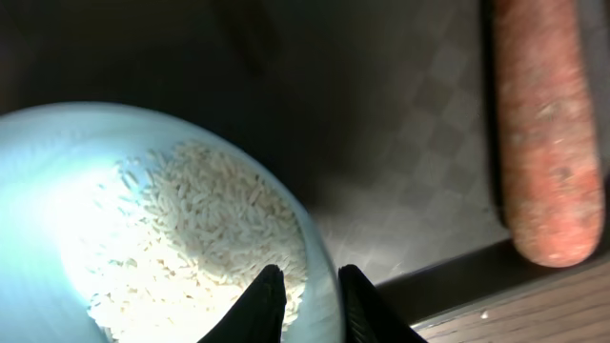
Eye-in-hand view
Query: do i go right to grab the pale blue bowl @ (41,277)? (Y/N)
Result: N
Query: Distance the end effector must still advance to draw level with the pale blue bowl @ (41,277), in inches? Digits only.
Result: 0.4
